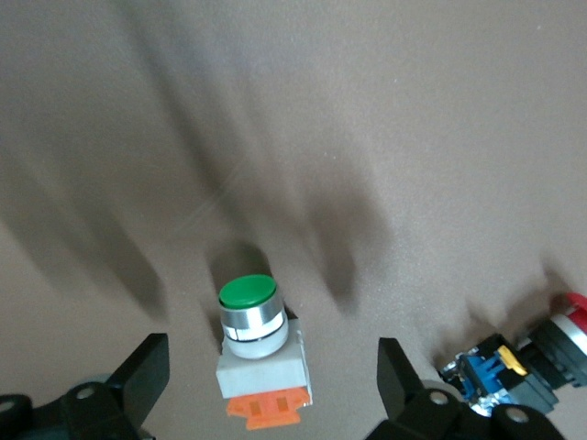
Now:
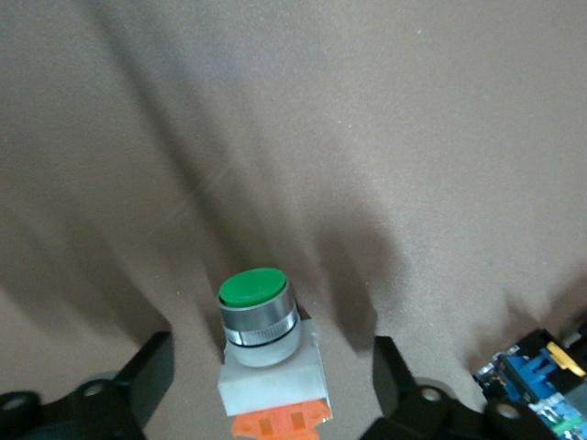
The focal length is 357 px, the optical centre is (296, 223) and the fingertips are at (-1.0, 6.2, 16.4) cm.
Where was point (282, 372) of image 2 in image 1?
[270, 364]
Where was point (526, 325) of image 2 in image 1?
[486, 330]
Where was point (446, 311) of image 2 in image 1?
[416, 314]
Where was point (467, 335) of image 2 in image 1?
[433, 337]
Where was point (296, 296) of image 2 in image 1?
[285, 299]
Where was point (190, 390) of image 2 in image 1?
[192, 375]
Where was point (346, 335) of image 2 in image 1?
[328, 333]
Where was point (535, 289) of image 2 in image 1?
[493, 299]
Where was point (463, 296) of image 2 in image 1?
[431, 303]
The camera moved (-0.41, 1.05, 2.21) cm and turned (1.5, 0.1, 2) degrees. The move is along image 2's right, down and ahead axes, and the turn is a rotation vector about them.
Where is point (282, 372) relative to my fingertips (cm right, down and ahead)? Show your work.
In image 1: (270, 364)
Lens distortion: small
Without the rotation = (270, 364) rotated by (-1.5, -0.1, -2) degrees = (274, 376)
Parallax in x = 274 - 282 = -8 px, too small to triangulate
Depth ~ 12.0 cm
Right of the camera = (x - centre x) * depth / focal length = (282 - 296) * 12.0 / 357 = -0.5 cm
Down from the camera = (y - centre y) * depth / focal length = (372 - 223) * 12.0 / 357 = 5.0 cm
From the fingertips = (right, down, depth) - fingertips = (-0.5, 5.0, 12.0) - (-1.0, 6.2, 16.4) = (0.5, -1.2, -4.4) cm
Between the fingers? maybe
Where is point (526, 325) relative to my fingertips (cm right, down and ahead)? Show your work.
In image 1: (486, 330)
Lens distortion: small
Without the rotation = (486, 330) rotated by (-1.5, -0.1, -2) degrees = (491, 333)
Parallax in x = 491 - 526 = -35 px
Pixels from centre = 491 - 296 = 195 px
Depth = (focal length * move right - pixels from centre * move ahead) / parallax = (357 * (-0.41) - 195 * 2.21) / (-35) = (-146.37 - 430.95) / (-35) = -577.32 / (-35) = 16.5 cm
Right of the camera ~ 10.8 cm
Down from the camera ~ 4.8 cm
From the fingertips = (right, down, depth) - fingertips = (10.8, 4.8, 16.5) - (-1.0, 6.2, 16.4) = (11.8, -1.4, 0.1) cm
Between the fingers? no
